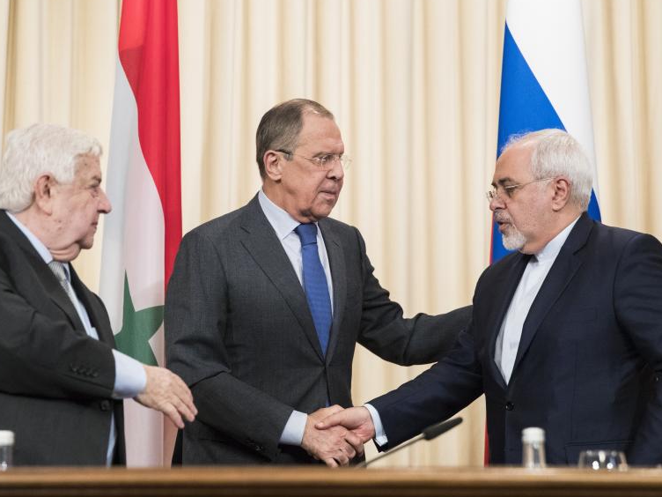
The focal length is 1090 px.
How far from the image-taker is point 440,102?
5.08m

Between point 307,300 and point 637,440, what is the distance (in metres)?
1.12

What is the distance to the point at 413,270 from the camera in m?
5.01

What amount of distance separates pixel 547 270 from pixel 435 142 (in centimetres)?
176

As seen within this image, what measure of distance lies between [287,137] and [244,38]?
1.50 metres

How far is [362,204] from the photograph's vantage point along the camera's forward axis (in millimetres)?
4974

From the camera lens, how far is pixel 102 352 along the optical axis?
2718mm

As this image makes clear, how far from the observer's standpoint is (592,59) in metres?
5.17

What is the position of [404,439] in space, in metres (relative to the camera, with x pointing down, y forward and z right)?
(0.64, 3.69, 0.25)

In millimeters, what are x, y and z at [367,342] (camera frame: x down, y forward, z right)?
(340, 3961, 132)

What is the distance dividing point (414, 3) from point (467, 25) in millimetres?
270

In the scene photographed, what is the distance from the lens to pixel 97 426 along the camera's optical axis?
2.81 metres

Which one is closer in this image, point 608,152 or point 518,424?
point 518,424

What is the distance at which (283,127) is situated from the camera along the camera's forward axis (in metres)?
3.69

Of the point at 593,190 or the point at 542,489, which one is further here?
the point at 593,190

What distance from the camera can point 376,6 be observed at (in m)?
5.08

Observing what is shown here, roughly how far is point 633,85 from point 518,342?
231cm

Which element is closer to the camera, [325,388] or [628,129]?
[325,388]

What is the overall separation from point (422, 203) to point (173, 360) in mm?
1942

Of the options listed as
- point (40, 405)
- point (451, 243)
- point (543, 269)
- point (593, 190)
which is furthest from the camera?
point (451, 243)

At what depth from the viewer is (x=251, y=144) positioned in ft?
16.3

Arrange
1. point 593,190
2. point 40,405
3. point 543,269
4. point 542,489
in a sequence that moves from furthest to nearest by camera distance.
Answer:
point 593,190
point 543,269
point 40,405
point 542,489

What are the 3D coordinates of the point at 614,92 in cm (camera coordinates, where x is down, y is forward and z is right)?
(-73, 516, 133)
